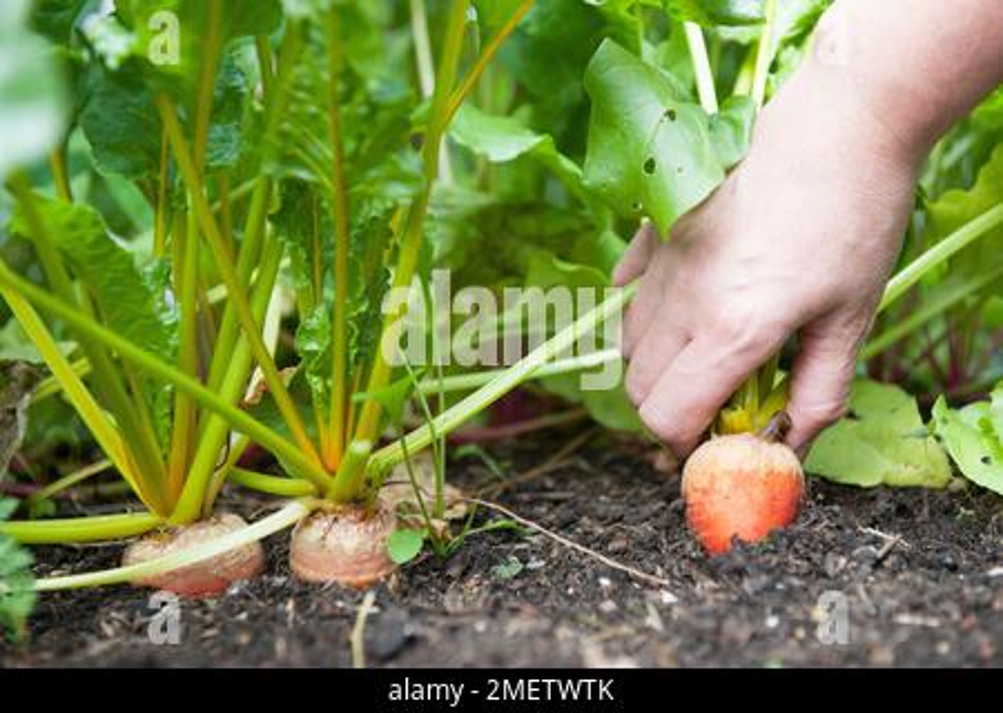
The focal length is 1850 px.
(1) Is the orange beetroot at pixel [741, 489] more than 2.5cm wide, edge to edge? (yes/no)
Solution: yes
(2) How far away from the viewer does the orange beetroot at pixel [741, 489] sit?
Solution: The camera is 71.8cm from the orange beetroot at pixel [741, 489].
